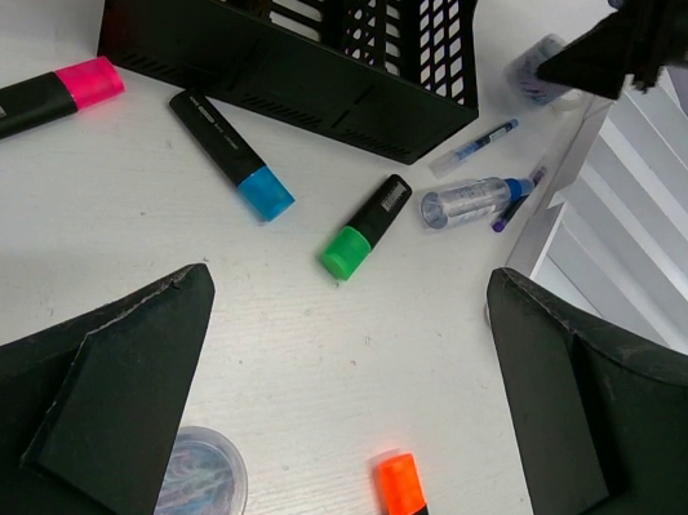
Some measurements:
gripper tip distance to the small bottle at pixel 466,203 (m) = 0.291
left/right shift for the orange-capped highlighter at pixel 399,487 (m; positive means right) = 0.027
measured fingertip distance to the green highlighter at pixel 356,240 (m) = 0.217
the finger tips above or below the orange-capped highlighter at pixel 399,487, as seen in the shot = above
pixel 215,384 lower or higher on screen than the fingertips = lower
